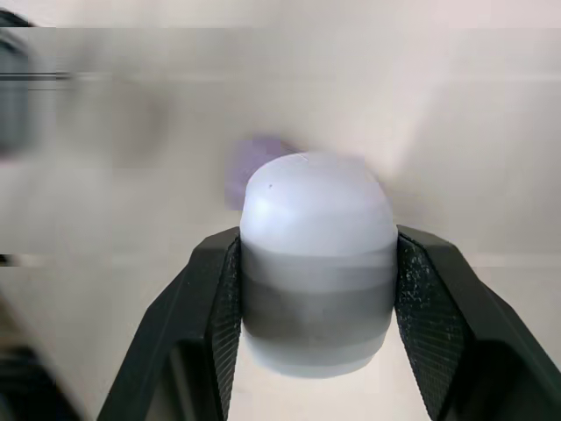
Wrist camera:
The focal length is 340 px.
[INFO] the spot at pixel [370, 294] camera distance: 80 millimeters
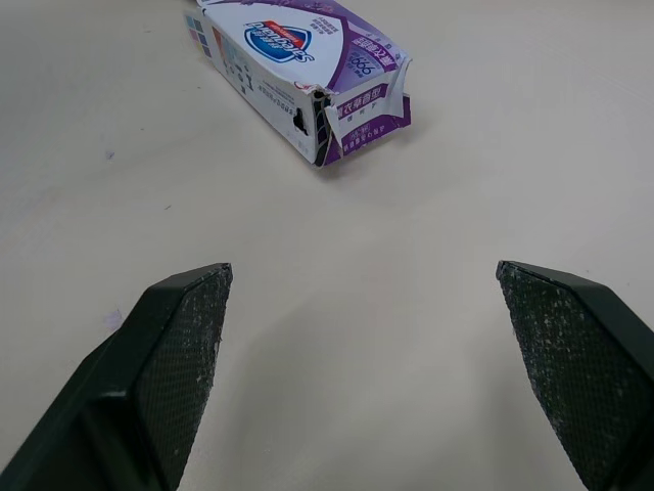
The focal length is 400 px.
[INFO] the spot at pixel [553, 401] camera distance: 79 millimeters
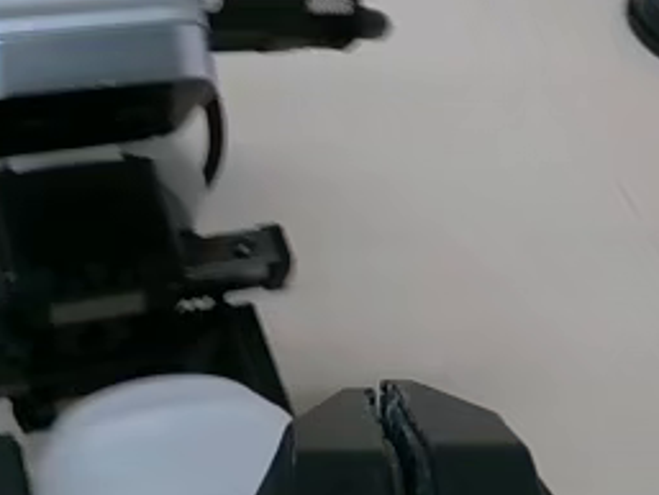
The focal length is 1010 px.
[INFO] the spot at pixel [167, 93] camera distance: 164 millimeters
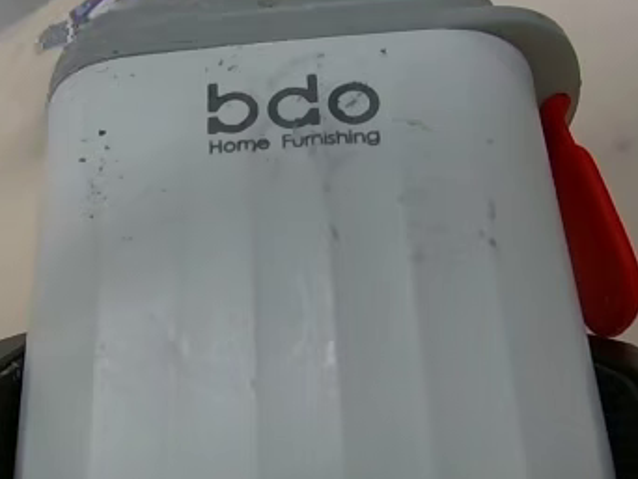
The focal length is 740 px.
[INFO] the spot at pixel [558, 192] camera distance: 102 millimeters
